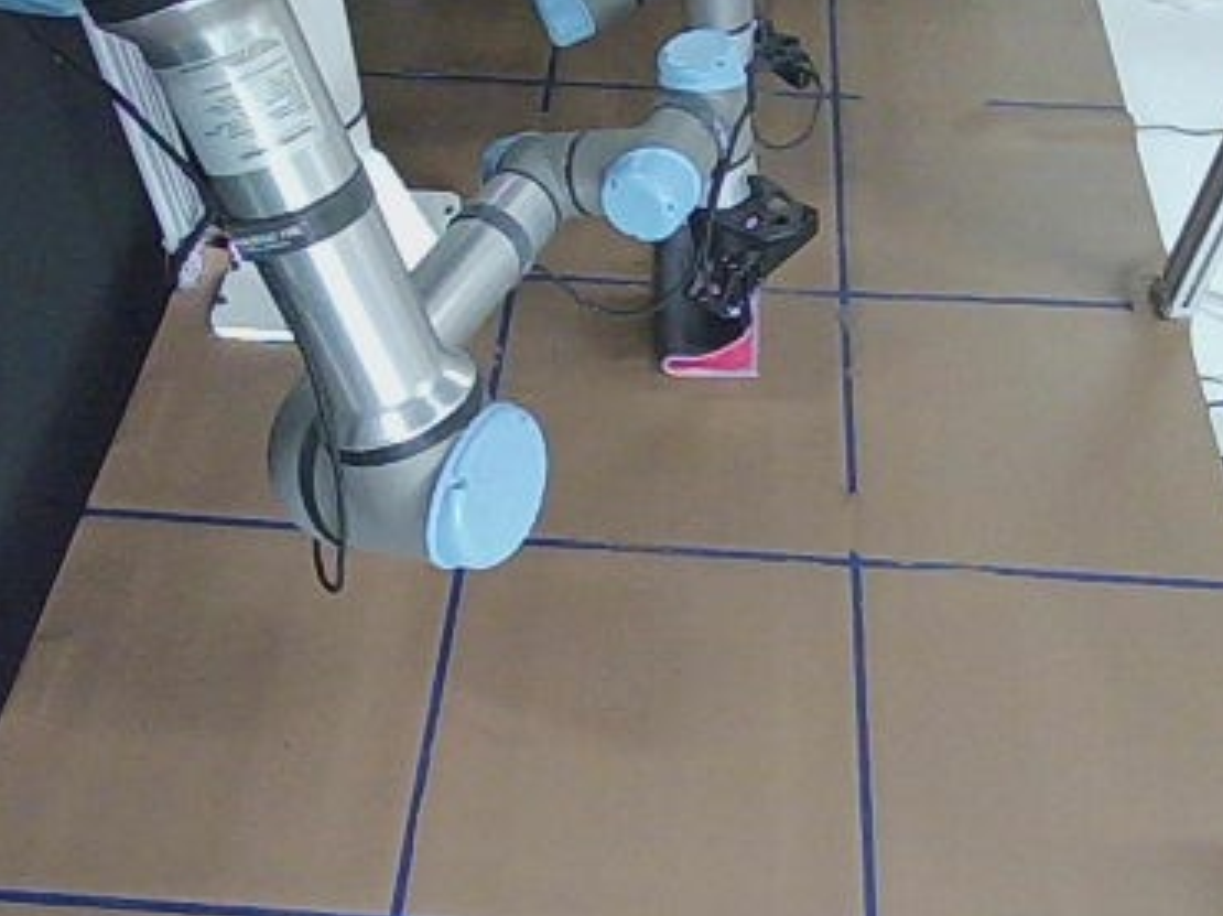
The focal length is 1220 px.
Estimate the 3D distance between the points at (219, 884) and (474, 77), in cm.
118.1
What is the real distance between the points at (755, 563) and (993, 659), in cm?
24.8
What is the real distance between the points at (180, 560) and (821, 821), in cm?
68.3
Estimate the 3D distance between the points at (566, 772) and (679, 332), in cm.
55.8
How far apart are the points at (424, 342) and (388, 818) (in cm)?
47.2
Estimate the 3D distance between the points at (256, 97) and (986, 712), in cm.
81.2
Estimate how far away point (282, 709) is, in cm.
113.6
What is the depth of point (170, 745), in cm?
111.7
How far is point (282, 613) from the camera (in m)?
1.198
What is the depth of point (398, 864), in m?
1.050
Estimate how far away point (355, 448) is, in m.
0.798
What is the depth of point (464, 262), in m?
1.030
